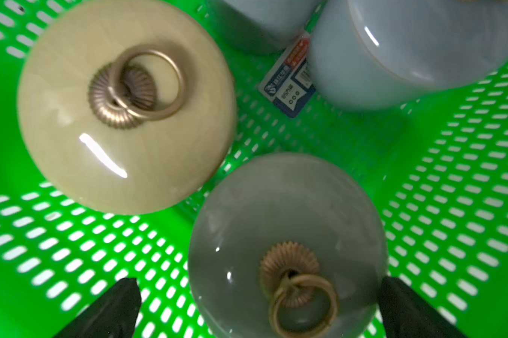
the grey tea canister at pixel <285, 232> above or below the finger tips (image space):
above
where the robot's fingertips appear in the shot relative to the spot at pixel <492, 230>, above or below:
below
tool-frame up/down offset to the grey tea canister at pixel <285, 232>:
2.2 cm up
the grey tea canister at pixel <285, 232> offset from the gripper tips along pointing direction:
0.5 cm
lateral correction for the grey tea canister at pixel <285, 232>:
1.0 cm to the right
